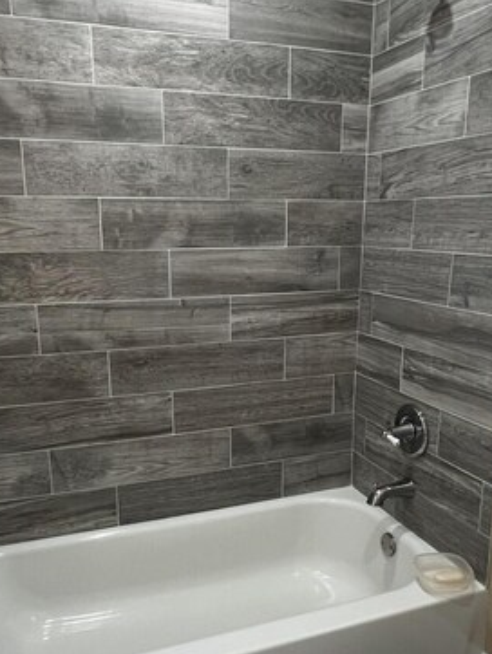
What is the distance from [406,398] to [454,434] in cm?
25

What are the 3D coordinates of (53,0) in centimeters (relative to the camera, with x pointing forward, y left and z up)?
(185, 54, 89)

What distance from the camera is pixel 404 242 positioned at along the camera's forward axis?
206 centimetres

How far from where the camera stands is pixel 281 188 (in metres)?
2.17

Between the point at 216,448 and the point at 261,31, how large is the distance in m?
1.38

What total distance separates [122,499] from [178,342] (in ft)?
1.91

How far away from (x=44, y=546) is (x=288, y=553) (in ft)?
2.92

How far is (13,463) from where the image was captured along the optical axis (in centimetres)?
200

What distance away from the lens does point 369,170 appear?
7.38ft

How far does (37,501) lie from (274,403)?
0.88 meters

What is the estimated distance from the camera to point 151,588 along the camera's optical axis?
2141mm

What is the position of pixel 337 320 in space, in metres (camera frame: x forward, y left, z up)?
(2.32, -0.34, 0.01)

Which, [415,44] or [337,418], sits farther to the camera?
[337,418]

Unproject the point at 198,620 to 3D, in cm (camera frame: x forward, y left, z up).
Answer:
(204, 16, -100)

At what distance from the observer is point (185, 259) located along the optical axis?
2.10m

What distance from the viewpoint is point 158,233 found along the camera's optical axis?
205 centimetres

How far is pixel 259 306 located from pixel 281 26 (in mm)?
887

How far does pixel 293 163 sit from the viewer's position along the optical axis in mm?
2174

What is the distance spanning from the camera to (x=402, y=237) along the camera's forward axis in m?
2.07

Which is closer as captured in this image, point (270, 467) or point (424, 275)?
point (424, 275)

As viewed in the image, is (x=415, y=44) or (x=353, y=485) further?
(x=353, y=485)
